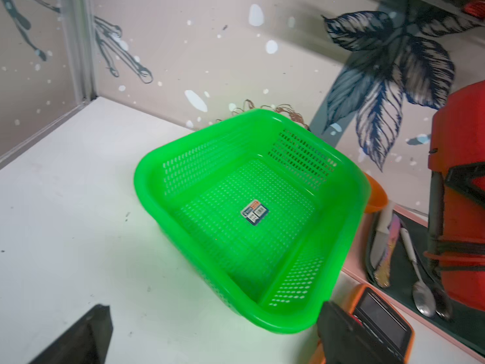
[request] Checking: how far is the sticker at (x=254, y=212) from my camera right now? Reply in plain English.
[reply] Around 404 mm.
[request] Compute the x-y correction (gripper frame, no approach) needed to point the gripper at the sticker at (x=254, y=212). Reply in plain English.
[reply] It's 72 mm to the right and 133 mm down.
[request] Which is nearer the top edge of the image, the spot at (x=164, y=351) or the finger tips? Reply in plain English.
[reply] The finger tips are closer to the top edge than the spot at (x=164, y=351).
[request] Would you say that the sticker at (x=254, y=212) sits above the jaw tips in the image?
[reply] Yes.
